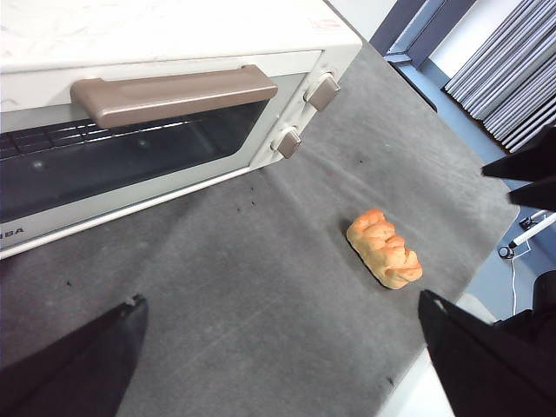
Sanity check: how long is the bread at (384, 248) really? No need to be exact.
It's about 0.10 meters long.
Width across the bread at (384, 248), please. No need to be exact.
My estimate is 0.06 meters.
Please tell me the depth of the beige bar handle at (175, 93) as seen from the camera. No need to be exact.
The beige bar handle at (175, 93) sits about 0.23 meters away.
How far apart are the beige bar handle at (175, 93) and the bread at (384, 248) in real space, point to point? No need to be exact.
Just about 0.34 meters.
